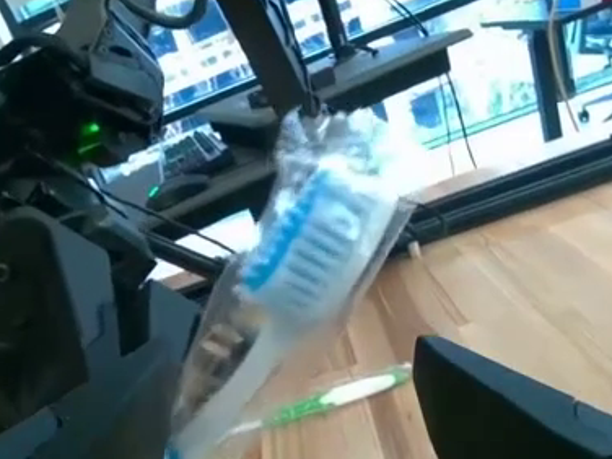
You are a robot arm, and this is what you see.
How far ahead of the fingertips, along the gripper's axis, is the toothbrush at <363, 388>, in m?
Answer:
0.258 m.
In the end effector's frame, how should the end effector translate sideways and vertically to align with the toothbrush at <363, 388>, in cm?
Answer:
7.6 cm right, 18.1 cm down.
